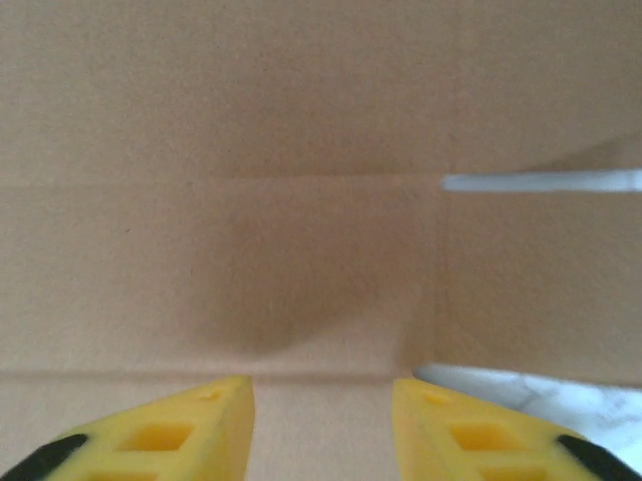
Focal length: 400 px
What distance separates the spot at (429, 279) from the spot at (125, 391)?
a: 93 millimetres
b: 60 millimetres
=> a
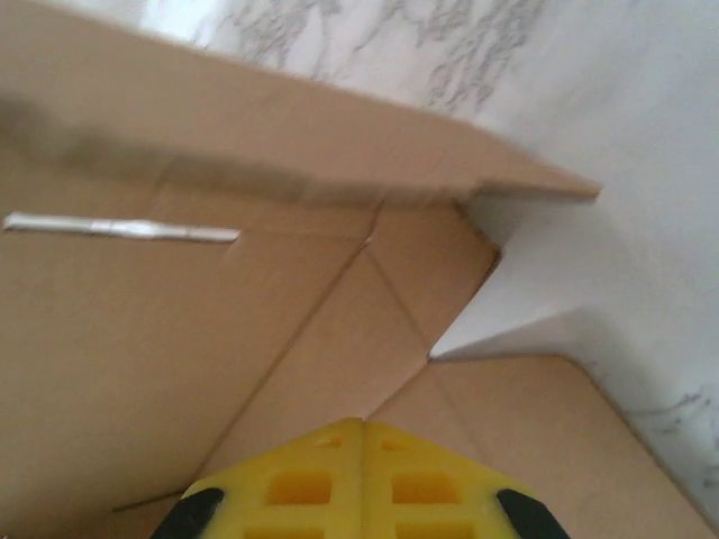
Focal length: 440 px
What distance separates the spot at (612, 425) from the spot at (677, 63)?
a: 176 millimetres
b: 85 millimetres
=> b
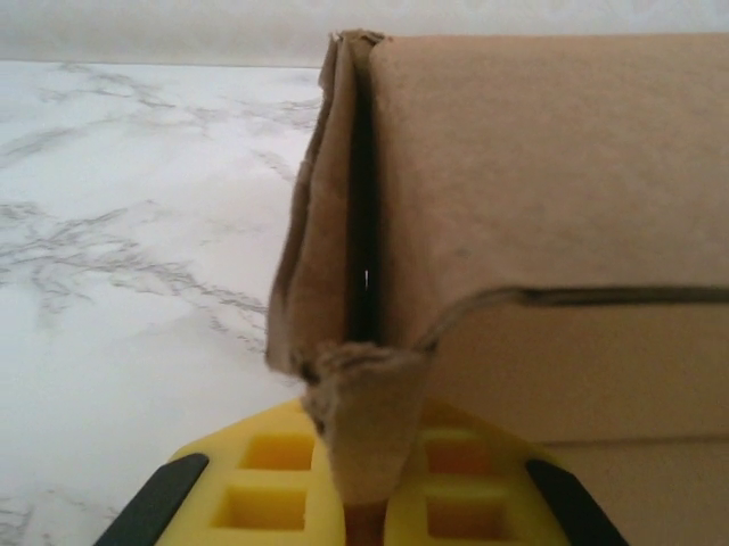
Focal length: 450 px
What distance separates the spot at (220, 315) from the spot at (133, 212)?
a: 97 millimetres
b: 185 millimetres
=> a
